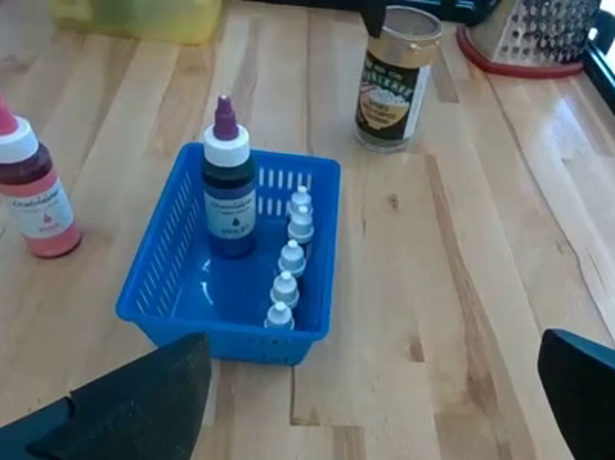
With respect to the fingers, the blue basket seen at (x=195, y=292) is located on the left.
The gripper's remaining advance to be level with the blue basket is 22.0 cm.
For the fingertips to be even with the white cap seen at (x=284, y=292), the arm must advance 18.0 cm.
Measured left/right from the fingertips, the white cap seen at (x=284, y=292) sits 4.4 cm to the left.
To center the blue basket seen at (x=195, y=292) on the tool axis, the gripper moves 11.0 cm to the left and 7.5 cm down.
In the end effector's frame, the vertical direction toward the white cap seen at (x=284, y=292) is down.
